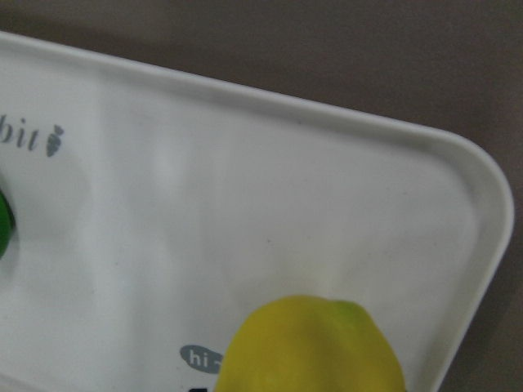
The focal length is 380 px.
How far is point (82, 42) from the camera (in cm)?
16.3
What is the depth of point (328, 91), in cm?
14.5
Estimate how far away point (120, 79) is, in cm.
16.1
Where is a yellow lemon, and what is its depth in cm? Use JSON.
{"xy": [304, 343], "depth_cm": 13.0}
